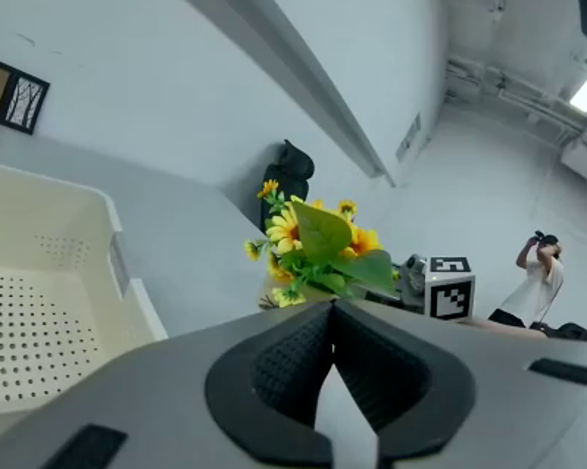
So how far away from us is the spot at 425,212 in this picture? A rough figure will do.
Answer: approximately 255 centimetres
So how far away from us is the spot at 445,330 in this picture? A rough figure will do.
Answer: approximately 7 centimetres
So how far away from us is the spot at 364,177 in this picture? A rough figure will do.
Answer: approximately 207 centimetres
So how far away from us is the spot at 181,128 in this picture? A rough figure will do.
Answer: approximately 75 centimetres
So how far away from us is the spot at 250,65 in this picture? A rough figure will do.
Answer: approximately 75 centimetres
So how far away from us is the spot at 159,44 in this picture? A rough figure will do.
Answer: approximately 51 centimetres
